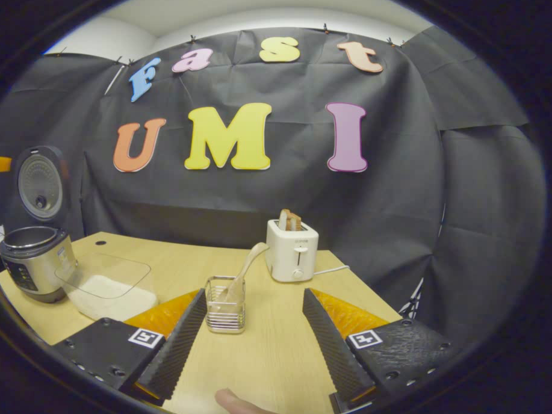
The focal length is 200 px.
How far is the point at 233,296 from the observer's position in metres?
0.291

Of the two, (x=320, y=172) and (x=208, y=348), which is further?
(x=320, y=172)

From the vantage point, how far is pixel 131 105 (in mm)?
749

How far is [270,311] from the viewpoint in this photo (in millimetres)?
360

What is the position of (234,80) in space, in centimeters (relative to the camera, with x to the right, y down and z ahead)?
(-15.7, -63.9, 69.2)

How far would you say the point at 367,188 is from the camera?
2.219 feet

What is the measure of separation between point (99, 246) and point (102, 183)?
0.406m

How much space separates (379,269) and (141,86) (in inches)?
63.03

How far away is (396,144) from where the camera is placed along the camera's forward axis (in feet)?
2.047

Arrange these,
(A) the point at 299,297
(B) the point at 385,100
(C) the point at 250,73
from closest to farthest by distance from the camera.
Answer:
(A) the point at 299,297
(B) the point at 385,100
(C) the point at 250,73

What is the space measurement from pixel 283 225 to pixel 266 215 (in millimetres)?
132

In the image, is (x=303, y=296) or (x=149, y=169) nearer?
(x=303, y=296)

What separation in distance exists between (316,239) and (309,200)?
225mm

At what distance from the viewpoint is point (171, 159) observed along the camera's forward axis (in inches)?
28.78

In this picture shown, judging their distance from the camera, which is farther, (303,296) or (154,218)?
(154,218)

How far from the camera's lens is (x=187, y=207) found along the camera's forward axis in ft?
2.372

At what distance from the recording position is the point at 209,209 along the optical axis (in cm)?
72.0

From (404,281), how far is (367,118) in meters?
0.725

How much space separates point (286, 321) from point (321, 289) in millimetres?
172

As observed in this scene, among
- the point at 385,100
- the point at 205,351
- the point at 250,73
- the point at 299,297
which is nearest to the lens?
the point at 205,351

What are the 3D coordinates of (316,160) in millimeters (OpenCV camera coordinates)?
(141, -181, 661)

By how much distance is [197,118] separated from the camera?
71.3 cm

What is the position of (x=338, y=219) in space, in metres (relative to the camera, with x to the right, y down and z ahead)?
(0.234, 0.050, 0.718)
